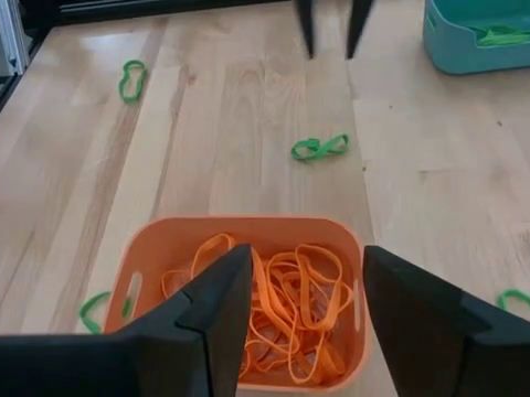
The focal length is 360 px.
If you compare the teal basket at pixel (505, 32) and the orange basket at pixel (346, 245), the one nearest the gripper jaws is the orange basket.
